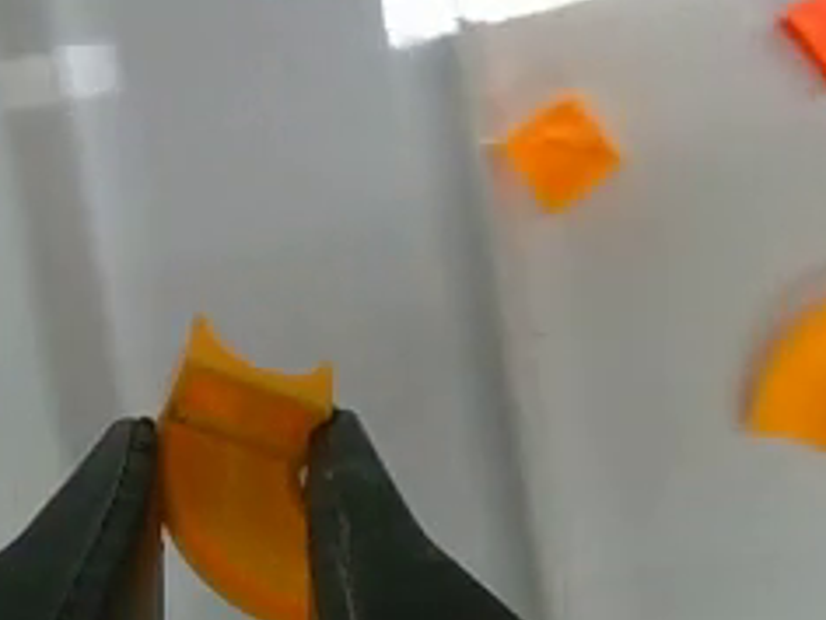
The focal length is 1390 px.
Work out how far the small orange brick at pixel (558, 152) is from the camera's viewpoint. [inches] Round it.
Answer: 10 in
